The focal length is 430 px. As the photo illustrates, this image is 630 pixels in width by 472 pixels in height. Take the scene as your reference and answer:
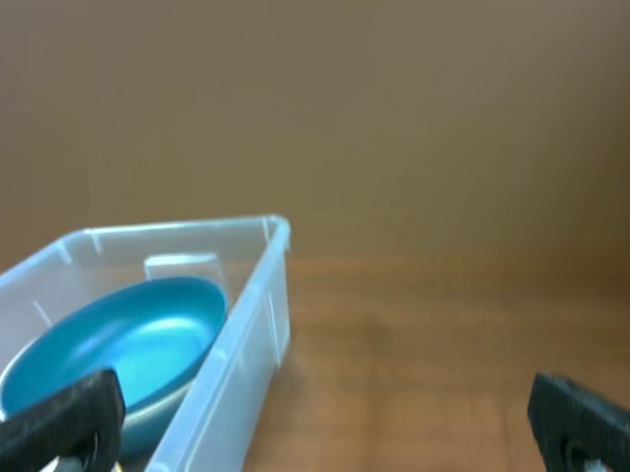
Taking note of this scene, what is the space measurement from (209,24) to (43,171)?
373mm

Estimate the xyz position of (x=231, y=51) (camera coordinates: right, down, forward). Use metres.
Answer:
(-0.110, -0.245, 0.570)

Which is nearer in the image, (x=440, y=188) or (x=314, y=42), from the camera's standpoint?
(x=314, y=42)

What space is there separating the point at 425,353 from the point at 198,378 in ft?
0.849

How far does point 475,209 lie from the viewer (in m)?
0.599

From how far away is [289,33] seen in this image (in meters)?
0.547

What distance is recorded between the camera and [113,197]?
0.702 m

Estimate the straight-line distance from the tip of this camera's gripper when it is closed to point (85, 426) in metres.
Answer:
0.050

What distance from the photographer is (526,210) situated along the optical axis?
1.925 ft

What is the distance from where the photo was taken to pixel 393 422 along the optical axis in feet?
1.168

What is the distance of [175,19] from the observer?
566 mm

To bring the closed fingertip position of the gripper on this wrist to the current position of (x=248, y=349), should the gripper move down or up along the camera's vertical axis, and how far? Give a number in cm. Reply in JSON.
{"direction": "down", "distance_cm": 5.6}

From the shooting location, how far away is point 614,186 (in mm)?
551

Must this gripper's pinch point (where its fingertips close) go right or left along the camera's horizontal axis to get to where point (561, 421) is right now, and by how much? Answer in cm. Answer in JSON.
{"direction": "right", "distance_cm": 4.4}

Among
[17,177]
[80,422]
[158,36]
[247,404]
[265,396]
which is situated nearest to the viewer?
[80,422]

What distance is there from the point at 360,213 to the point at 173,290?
0.289m

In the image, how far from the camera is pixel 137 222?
0.713m

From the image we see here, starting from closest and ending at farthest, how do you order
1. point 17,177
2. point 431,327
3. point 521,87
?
point 431,327
point 521,87
point 17,177

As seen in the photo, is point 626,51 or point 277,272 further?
point 626,51

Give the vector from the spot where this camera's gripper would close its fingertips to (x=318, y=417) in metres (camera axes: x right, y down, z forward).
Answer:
(-0.001, 0.126, 0.281)

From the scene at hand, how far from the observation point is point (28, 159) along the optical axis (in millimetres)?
700

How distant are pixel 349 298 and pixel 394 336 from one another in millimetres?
100

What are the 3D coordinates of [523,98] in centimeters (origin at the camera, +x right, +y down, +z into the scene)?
(26.6, -17.5, 52.7)

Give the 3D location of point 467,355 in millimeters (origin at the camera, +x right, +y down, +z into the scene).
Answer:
(152, 119, 414)

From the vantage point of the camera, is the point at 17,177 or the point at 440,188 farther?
the point at 17,177

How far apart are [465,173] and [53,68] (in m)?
0.606

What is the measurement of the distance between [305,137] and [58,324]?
0.372 metres
